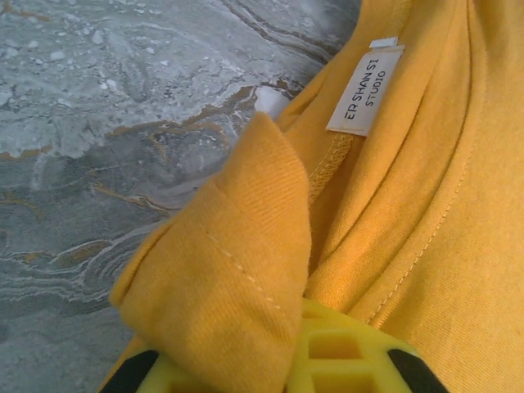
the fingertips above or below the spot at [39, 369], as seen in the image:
Above.
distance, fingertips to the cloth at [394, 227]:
5 cm.
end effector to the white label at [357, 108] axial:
5 cm.
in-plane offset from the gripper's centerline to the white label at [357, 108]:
Right: 3 cm, up: 5 cm.
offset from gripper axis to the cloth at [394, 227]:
Right: 4 cm, up: 2 cm.
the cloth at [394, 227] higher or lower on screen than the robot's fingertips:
Higher.
